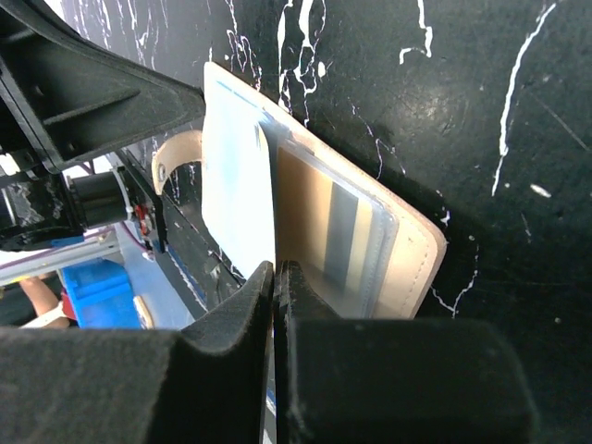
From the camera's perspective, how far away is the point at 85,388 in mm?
30

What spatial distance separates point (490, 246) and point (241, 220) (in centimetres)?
12.5

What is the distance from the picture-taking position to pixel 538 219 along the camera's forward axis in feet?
0.269

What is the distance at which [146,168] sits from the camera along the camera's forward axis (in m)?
0.379

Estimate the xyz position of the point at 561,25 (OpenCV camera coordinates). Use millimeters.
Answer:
(51, -39, 69)

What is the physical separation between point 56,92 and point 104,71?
2.6cm

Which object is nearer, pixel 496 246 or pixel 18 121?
pixel 496 246

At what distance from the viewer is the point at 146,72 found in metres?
0.188

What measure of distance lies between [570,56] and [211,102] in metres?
0.159

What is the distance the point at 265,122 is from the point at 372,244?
0.073 meters

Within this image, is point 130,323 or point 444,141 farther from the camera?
point 130,323

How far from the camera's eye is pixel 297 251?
0.531ft

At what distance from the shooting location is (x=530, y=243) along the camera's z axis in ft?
0.279

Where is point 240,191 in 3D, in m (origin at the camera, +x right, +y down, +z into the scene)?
(-0.028, -0.017, 0.183)

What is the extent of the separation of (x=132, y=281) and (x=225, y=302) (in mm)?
713

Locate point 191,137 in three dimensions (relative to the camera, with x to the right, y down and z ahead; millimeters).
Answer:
(-60, -50, 206)

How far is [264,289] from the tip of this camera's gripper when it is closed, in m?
0.043

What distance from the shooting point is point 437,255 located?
4.01 inches

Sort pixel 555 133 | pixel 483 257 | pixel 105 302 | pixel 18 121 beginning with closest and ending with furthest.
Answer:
pixel 555 133, pixel 483 257, pixel 18 121, pixel 105 302

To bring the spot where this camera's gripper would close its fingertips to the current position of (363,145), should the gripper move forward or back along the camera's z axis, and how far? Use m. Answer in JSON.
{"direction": "back", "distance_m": 0.030}

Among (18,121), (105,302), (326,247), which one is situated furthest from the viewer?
(105,302)

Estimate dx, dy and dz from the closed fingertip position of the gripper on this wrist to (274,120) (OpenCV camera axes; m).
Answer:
(-0.001, -0.061, 0.003)

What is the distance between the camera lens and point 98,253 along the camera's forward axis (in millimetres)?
751

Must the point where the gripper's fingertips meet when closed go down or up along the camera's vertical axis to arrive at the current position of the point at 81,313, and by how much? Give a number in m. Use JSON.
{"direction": "down", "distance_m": 0.161}

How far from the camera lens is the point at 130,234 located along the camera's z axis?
0.521 metres

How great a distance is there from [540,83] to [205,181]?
175 mm

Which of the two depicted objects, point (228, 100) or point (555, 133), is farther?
point (228, 100)
